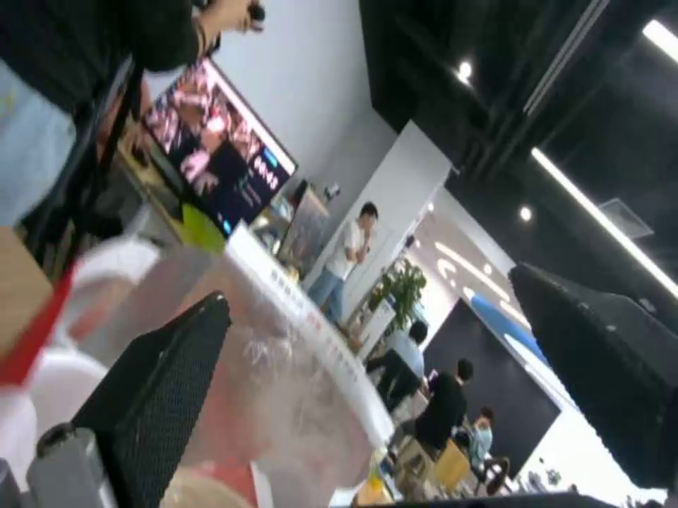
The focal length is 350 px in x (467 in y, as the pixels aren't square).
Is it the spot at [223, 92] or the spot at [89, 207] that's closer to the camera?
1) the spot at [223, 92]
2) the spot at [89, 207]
2)
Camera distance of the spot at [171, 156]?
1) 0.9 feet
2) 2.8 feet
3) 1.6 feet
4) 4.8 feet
4)
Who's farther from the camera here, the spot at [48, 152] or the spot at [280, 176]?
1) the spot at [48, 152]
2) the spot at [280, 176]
2)
